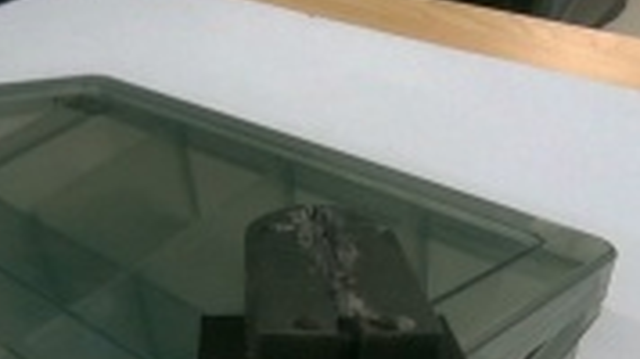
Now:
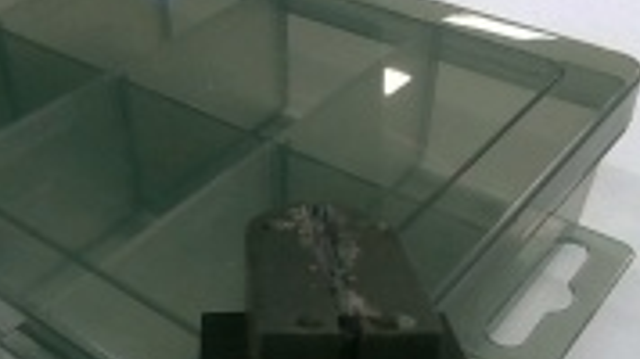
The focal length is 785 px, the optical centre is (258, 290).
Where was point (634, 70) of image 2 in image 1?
[602, 263]
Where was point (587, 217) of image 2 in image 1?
out of view
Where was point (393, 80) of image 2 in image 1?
hidden
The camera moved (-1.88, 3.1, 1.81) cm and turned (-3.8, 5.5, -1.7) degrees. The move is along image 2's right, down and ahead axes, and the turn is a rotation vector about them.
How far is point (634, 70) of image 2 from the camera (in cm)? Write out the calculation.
Match in image 1: (602, 263)
Lens distortion: small
Without the rotation = (602, 263) rotated by (3.8, -5.5, 1.7) degrees = (518, 221)
Disparity in y = 221 - 70 = 151 px
Pixels from centre = 221 - 290 = -69 px
Depth = (focal length · move down - pixels from centre · move ahead) / disparity = (785 · 3.1 - (-69) · 1.81) / 151 = (2433.5 - (-124.89)) / 151 = 2558.39 / 151 = 16.9 cm
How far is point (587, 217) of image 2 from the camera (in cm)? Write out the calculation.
Match in image 1: out of view, so can't triangulate
Depth by eye ≈ 20.6 cm
